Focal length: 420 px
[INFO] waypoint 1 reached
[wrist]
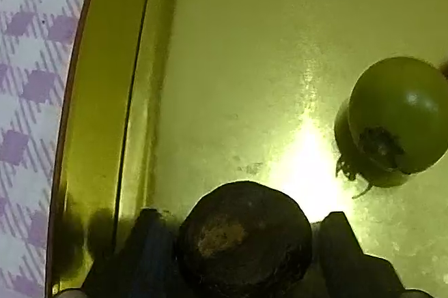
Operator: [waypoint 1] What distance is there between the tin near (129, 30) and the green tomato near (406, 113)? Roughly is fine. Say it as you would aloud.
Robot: Ninety-five millimetres.
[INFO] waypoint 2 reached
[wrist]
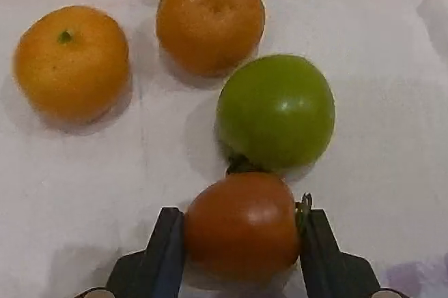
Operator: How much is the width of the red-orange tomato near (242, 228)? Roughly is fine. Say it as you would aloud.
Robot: Thirty-one millimetres.
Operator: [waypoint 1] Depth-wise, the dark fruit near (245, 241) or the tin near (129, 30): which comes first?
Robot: The dark fruit.
